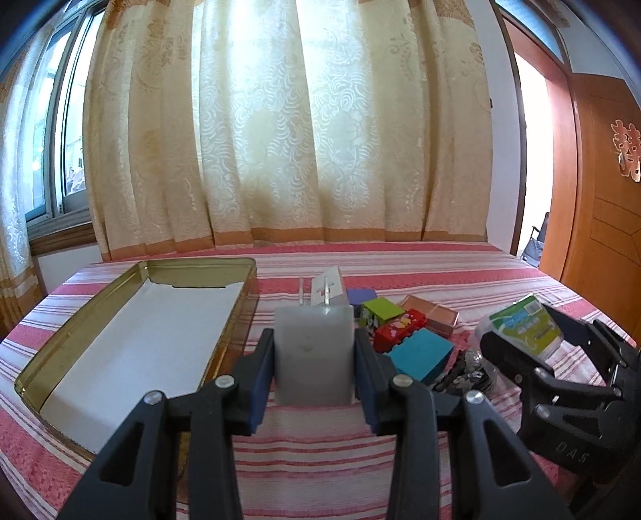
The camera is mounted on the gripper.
Looking through the camera, pixel [274, 435] is about 14.5 cm away.
Looking through the camera, pixel [317, 181] is about 48.9 cm away.
Looking through the camera, pixel [227, 210] is about 47.9 cm away.
Looking through the camera, pixel [132, 361] is about 18.6 cm away.
Looking through the camera, pixel [359, 87] is about 39.0 cm away.
Looking through the camera, pixel [337, 339] is about 10.4 cm away.
In the real scene, pixel [227, 210] and pixel [274, 435] are separated by 44.3 cm, point to point.
